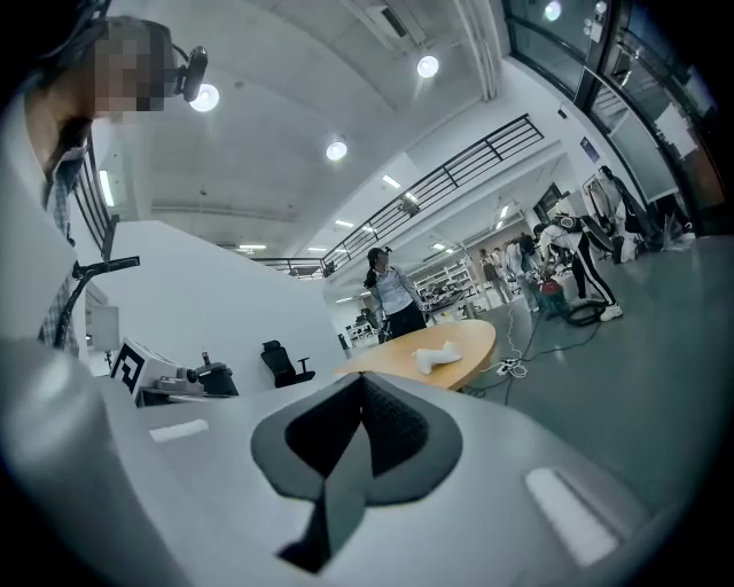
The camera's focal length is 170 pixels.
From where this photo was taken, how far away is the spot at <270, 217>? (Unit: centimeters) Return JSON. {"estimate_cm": 531.6}
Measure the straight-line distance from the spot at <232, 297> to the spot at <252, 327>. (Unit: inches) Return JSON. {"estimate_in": 22.2}
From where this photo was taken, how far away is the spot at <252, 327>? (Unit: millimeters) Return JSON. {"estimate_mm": 2406}
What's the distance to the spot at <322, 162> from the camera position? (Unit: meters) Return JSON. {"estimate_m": 4.071}
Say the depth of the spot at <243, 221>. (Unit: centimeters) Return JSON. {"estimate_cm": 502.3}
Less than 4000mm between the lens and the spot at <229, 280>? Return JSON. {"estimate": true}
